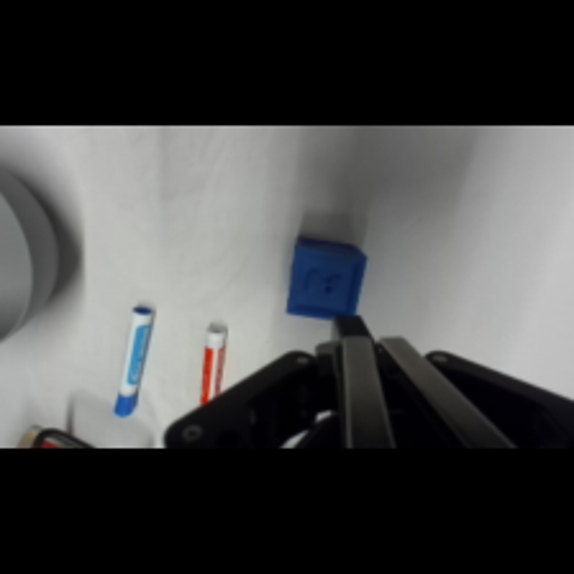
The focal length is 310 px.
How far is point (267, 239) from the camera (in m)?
0.27
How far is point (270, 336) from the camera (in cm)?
29.8
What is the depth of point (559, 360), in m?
0.29
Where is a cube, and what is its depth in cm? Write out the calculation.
Location: (326, 275)
Edge pixels: (293, 275), (359, 285)
Size in pixels = √((359 - 293)² + (285 - 275)²) = 67 px
True size ≈ 4.9 cm
Depth = focal length · true size / size in pixels = 310 · 4.9 / 67 = 22.7 cm
